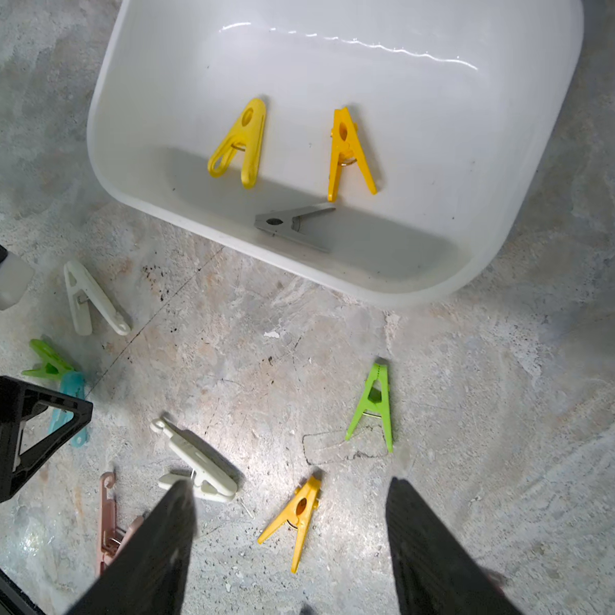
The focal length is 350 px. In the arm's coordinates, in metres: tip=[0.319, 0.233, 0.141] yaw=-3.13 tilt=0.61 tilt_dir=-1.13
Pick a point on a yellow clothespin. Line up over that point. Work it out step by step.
Yellow clothespin: at (245, 135)
Where the gripper would land: (344, 405)
Gap right in the picture ≈ -0.065 m
Gap up in the picture ≈ 0.173 m
Picture right, in the arm's axes = (cos(yaw), sin(yaw)) = (cos(-3.13), sin(-3.13)) = (-1.000, -0.012)
Picture up, in the arm's axes = (-sin(yaw), cos(yaw)) = (0.012, -1.000)
Move = gap right × picture right + gap up × picture up = -0.065 × (-1.000, -0.012) + 0.173 × (0.012, -1.000) = (0.067, -0.172) m
Goal = tip + move = (0.319, 0.233) + (0.067, -0.172) = (0.386, 0.061) m
Distance to move = √(0.067² + (-0.172)²) = 0.185 m
Lined up before moving (within 0.02 m)? 0.185 ≥ 0.02, so no
